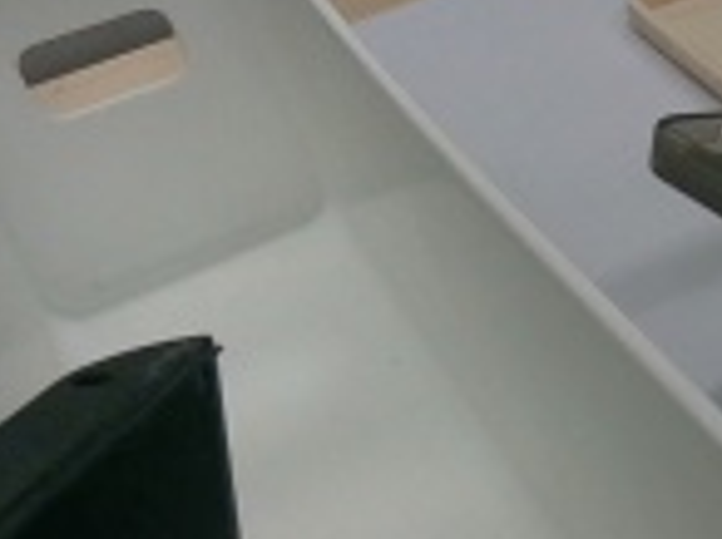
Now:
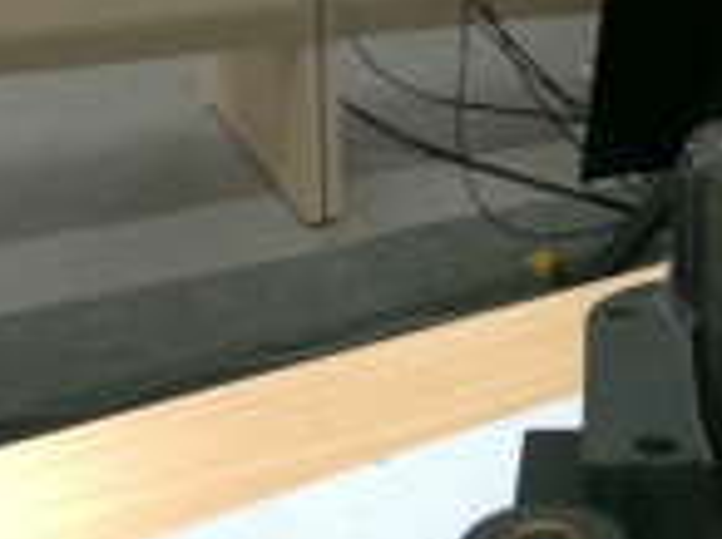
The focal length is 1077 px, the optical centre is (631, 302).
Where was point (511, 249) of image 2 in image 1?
hidden
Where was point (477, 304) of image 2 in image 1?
hidden
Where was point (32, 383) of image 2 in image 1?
hidden
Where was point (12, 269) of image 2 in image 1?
hidden
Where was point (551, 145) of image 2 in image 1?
out of view
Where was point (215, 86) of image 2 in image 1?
out of view
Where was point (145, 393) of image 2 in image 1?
hidden
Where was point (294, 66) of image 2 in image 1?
out of view
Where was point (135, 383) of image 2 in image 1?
hidden
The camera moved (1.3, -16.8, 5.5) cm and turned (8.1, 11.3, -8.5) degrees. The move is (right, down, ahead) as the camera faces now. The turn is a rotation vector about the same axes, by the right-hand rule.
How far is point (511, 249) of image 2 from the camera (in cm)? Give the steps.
Same point in image 1: hidden, so can't triangulate
Depth: about 185.7 cm
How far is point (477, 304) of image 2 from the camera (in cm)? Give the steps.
Same point in image 1: hidden, so can't triangulate
Depth: about 170.5 cm
